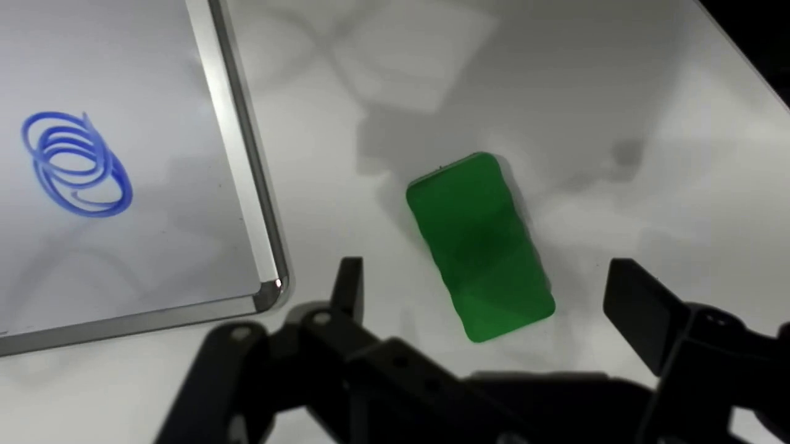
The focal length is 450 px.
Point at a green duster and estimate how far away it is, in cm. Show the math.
Position in the image: (482, 247)
Endpoints: (449, 164), (521, 327)
Size in pixels = sqrt((521 - 449)^2 + (327 - 164)^2) = 178 px
Real size: about 10.6 cm
Distance from the camera = focal length * real size / size in pixels = 450 * 10.6 / 178 = 26.8 cm
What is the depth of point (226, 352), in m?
0.100
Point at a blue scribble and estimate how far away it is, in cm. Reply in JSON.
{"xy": [79, 163], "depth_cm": 27.3}
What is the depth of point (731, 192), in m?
0.261
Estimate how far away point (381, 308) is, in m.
0.285
